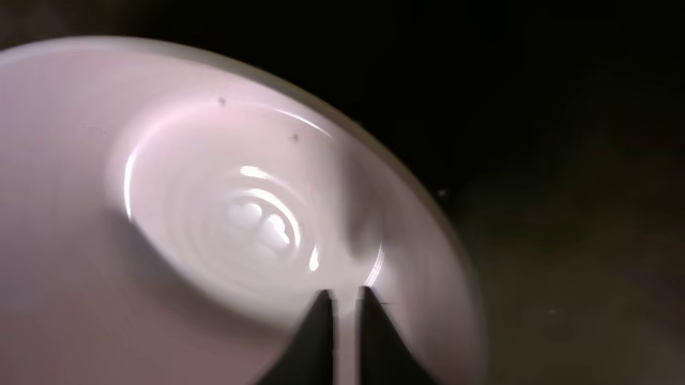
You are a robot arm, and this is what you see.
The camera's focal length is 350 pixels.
measured depth of the surface at x=225, y=262: 12 cm
sensor-to-surface at x=678, y=274 distance: 10 cm
the surface at x=655, y=66 depth value: 8 cm
dist the surface at x=623, y=140 to the surface at x=489, y=233: 4 cm
distance between the surface at x=225, y=262 and the surface at x=613, y=304: 13 cm
the surface at x=613, y=304 depth value: 11 cm
